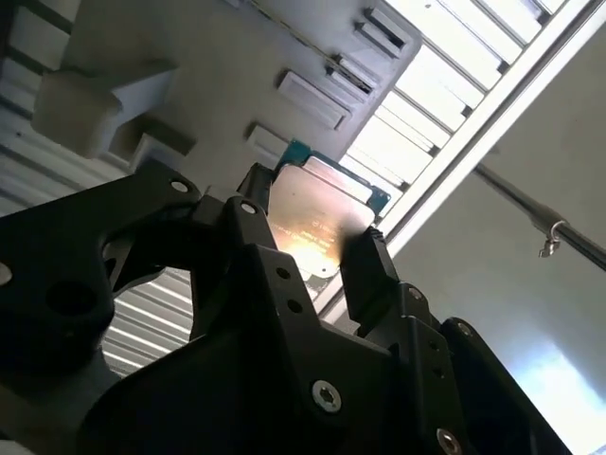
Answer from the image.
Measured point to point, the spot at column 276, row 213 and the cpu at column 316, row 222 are 1.6 cm apart.
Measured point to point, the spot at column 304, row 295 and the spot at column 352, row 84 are 22.1 cm apart.
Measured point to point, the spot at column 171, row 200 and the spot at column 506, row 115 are 30.3 cm apart.
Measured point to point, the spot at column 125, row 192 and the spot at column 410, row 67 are 26.3 cm apart.
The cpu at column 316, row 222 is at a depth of 14.3 cm.
